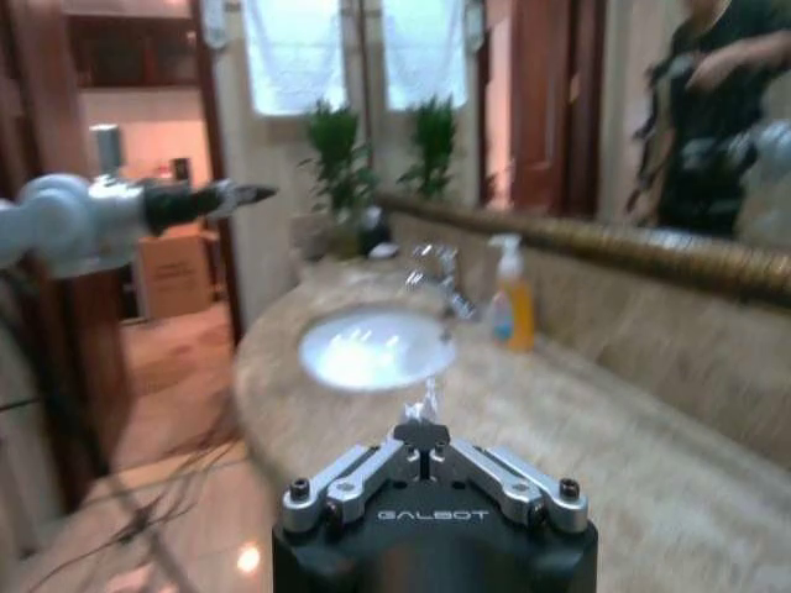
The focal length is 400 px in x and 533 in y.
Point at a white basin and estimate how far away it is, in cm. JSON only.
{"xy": [377, 346], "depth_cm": 88.4}
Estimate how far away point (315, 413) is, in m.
0.625
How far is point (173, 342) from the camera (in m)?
3.401
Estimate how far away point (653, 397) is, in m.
0.562
